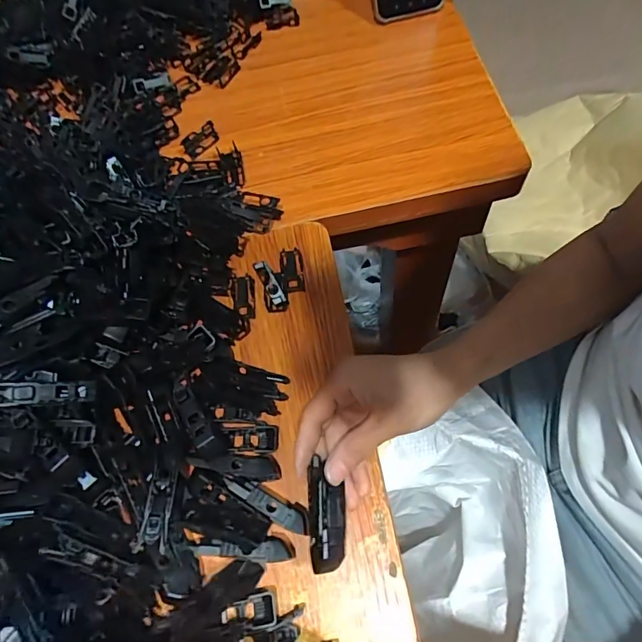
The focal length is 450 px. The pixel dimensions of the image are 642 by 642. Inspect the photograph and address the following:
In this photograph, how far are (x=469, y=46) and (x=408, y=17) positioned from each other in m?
0.081

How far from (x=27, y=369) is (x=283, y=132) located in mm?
316

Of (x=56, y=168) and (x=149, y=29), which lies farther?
(x=149, y=29)

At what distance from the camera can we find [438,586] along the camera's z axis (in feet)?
1.402

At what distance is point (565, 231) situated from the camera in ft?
2.743

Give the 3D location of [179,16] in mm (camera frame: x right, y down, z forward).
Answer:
(-160, -345, 527)

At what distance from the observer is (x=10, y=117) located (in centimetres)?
50.6

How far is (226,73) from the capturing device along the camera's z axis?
0.507 meters

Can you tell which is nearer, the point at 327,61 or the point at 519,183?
the point at 519,183

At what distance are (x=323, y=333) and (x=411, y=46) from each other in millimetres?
348

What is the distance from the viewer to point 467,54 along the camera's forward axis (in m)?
0.483

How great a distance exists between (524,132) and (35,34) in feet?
2.754

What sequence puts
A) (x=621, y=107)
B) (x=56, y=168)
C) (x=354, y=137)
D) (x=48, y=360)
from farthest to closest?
(x=621, y=107) → (x=354, y=137) → (x=56, y=168) → (x=48, y=360)

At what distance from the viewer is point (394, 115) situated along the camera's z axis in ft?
1.501

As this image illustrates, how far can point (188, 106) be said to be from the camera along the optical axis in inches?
19.70

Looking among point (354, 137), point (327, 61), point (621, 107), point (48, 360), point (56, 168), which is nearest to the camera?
point (48, 360)

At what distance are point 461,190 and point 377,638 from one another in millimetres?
362

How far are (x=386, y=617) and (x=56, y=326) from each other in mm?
302

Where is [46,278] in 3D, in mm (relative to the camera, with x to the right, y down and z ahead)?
(-197, -30, 332)

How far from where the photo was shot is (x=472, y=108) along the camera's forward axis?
45.4 centimetres

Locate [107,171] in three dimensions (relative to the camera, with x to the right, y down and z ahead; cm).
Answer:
(-18.9, -13.3, 41.2)

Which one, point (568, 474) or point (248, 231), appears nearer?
point (568, 474)

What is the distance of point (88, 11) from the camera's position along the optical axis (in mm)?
515
